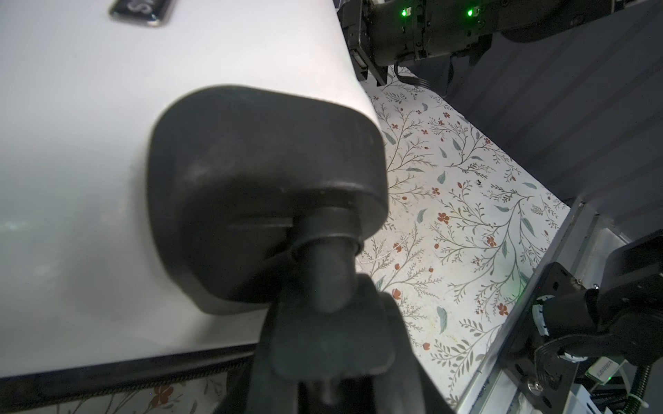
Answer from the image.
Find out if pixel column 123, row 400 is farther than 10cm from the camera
yes
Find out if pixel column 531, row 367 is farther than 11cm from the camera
yes
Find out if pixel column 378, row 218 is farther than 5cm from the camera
yes
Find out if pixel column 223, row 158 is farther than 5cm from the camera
yes
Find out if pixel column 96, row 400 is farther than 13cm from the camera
yes
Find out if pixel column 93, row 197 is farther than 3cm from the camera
yes
